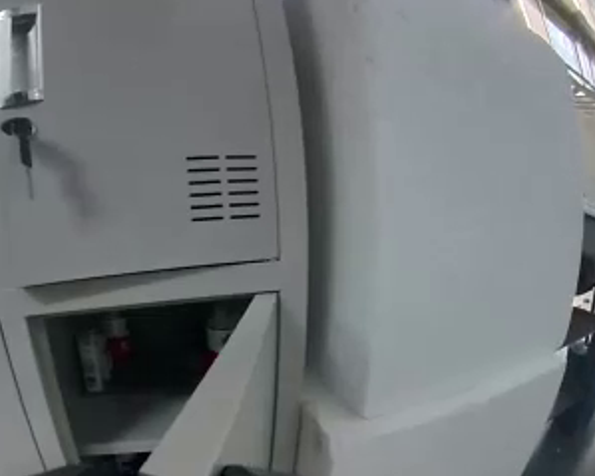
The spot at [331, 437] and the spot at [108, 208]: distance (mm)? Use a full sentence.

A string stretched from the spot at [331, 437] to the spot at [108, 208] would measure 312 mm.

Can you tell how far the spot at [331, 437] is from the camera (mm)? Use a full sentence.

The range from the camera to the spot at [331, 437] is 277 mm.

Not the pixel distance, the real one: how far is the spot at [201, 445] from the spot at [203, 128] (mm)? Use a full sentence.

Going straight from the spot at [201, 445] to the spot at [203, 128] covers 261 mm.

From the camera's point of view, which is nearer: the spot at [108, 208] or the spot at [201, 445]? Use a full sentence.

Of the spot at [108, 208] and the spot at [201, 445], the one in front from the camera's view is the spot at [201, 445].

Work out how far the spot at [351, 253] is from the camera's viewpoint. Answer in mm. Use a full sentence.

From where the picture was taken, the spot at [351, 253] is about 324 mm away.

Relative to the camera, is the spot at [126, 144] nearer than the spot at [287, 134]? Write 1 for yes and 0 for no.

1

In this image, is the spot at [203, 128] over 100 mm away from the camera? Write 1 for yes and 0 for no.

1

